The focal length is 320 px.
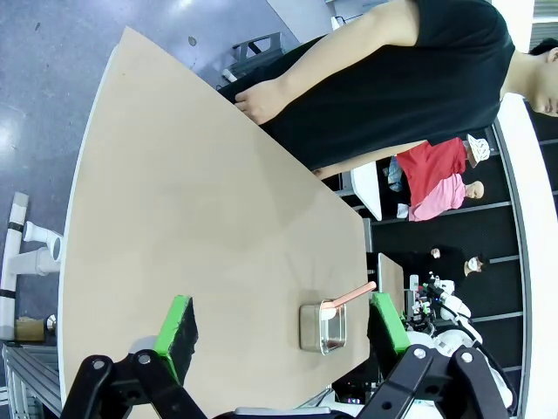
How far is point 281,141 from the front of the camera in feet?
2.599

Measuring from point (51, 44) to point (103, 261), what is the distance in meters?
1.256

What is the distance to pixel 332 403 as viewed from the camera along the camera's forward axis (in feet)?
3.433

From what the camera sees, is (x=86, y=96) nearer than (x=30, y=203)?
No

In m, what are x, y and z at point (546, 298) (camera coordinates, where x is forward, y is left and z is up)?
(2.829, -3.332, -1.043)

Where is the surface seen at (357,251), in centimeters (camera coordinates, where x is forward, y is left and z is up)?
(115.7, -29.3, -14.0)

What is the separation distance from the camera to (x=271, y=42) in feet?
6.452

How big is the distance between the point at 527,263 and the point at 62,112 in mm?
4565

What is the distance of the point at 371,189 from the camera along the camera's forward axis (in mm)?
1630

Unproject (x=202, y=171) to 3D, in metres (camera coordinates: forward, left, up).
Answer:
(0.475, 0.117, 0.066)

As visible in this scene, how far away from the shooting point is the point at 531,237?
3.039 meters

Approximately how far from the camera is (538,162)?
10.018 ft

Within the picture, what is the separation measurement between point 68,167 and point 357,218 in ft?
3.805

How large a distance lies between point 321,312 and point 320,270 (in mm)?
176

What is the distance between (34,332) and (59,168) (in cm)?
61.0

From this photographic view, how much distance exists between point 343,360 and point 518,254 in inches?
142.29

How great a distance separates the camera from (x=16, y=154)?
2.754ft

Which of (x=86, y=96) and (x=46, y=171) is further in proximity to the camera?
(x=86, y=96)

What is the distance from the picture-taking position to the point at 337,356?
846 millimetres

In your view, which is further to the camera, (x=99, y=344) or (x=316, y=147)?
(x=316, y=147)

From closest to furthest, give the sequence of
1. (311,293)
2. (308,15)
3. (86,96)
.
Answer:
1. (311,293)
2. (86,96)
3. (308,15)

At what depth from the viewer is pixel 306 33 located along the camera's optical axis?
3.346 m

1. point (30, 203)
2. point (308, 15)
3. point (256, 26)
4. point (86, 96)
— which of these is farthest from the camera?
point (308, 15)
